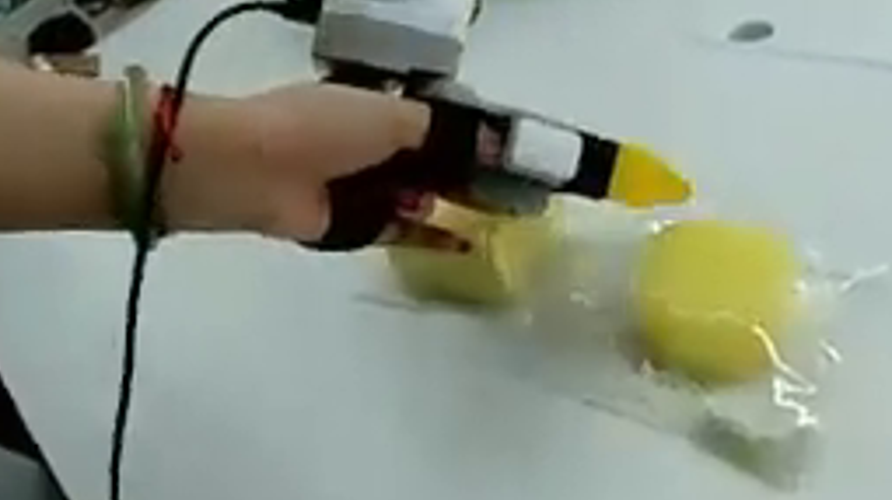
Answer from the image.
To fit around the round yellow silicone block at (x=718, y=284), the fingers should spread 7.1 cm.
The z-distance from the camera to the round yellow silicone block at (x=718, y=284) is 32.3 cm.
